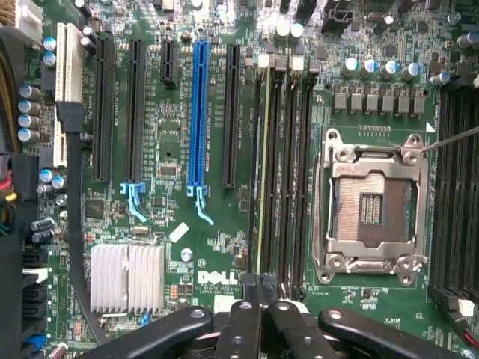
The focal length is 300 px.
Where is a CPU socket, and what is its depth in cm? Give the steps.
Location: (371, 187)
Edge pixels: (368, 272), (372, 146)
Apparent size = sqrt((372 - 368)^2 + (272 - 146)^2) = 126 px
Actual size: about 8.3 cm
Distance = focal length * actual size / apparent size = 300 * 8.3 / 126 = 19.8 cm
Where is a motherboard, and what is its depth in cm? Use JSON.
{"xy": [257, 132], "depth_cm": 19.0}
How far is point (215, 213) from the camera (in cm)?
19.3
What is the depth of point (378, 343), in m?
0.086
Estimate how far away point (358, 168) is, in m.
0.189
